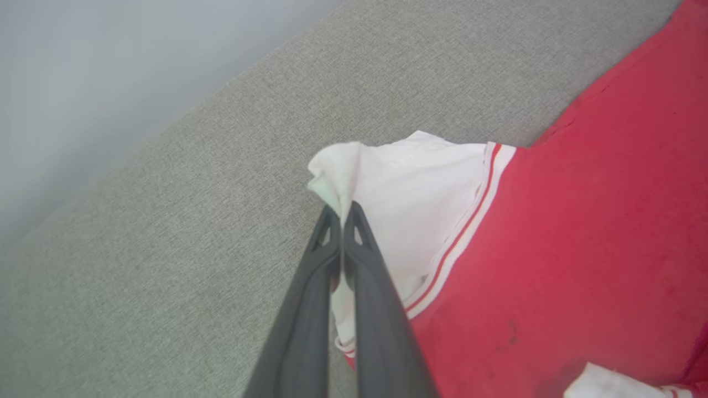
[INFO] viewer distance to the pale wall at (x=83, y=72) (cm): 27.2
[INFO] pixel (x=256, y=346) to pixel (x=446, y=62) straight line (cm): 26.3
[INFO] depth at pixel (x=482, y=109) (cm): 21.3
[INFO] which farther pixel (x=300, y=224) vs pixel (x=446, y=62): pixel (x=446, y=62)
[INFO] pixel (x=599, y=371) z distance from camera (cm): 15.9
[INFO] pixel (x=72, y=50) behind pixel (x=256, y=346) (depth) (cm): 7.8
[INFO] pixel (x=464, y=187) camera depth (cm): 18.8
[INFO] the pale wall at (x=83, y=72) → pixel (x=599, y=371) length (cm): 51.8
